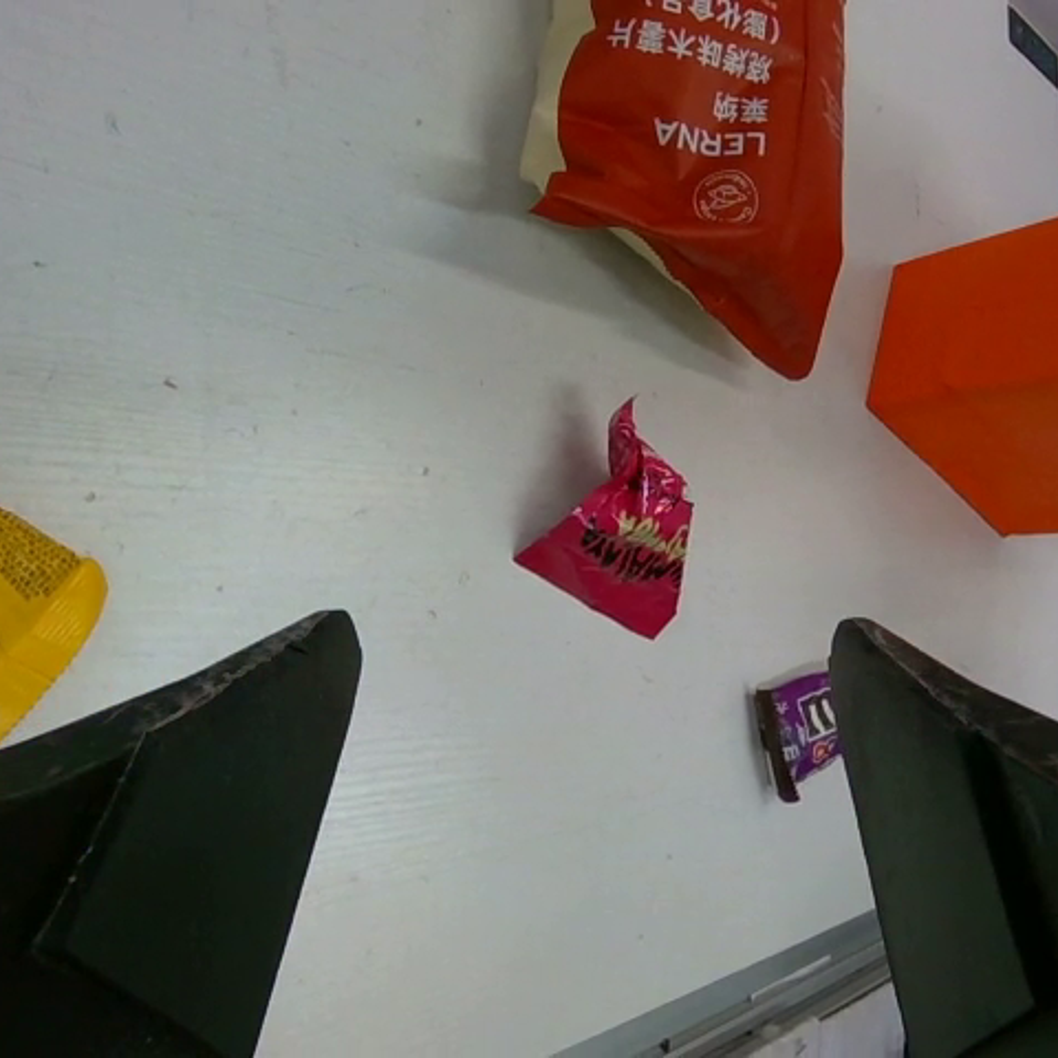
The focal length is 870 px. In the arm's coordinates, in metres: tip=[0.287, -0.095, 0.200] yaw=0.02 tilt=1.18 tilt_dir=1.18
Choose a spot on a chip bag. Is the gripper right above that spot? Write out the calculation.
Chip bag: at (688, 115)
Going straight down, the gripper lands at: (218, 638)
Error right in the image ≈ 0.138 m
Error up in the image ≈ 0.206 m
Image right, in the arm's axes = (cos(yaw), sin(yaw)) = (cos(0.02), sin(0.02)) = (1.000, 0.020)
Image up, in the arm's axes = (-sin(yaw), cos(yaw)) = (-0.020, 1.000)
Move = error right × image right + error up × image up = 0.138 × (1.000, 0.020) + 0.206 × (-0.020, 1.000) = (0.134, 0.209) m
Goal = tip + move = (0.287, -0.095) + (0.134, 0.209) = (0.421, 0.114) m
Length of the move = √(0.134² + 0.209²) = 0.248 m
Lined up (within 0.02 m)? 0.248 ≥ 0.02, so no
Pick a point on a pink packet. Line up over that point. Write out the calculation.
Pink packet: at (616, 552)
Going straight down, the gripper lands at: (218, 638)
Error right in the image ≈ 0.149 m
Error up in the image ≈ 0.037 m
Image right, in the arm's axes = (cos(yaw), sin(yaw)) = (cos(0.02), sin(0.02)) = (1.000, 0.020)
Image up, in the arm's axes = (-sin(yaw), cos(yaw)) = (-0.020, 1.000)
Move = error right × image right + error up × image up = 0.149 × (1.000, 0.020) + 0.037 × (-0.020, 1.000) = (0.148, 0.040) m
Goal = tip + move = (0.287, -0.095) + (0.148, 0.040) = (0.435, -0.055) m
Length of the move = √(0.148² + 0.040²) = 0.153 m
Lined up before the move (within 0.02 m)? 0.153 ≥ 0.02, so no
